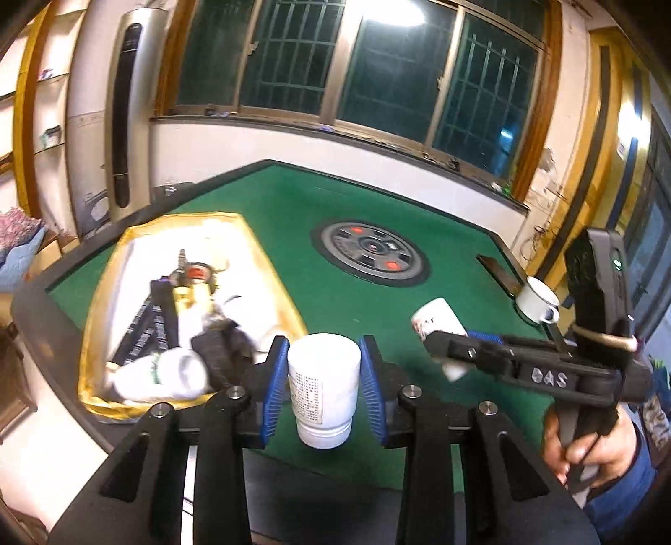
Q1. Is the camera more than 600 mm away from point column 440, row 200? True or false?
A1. true

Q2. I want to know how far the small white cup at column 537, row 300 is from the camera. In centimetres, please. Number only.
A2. 35.0

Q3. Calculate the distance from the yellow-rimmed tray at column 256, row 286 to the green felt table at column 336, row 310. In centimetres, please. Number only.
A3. 10.0

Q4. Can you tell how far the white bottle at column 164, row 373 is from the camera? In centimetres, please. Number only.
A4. 12.5

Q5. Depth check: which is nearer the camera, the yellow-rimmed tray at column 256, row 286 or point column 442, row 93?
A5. yellow-rimmed tray at column 256, row 286

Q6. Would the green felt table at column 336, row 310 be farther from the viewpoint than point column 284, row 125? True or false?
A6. false

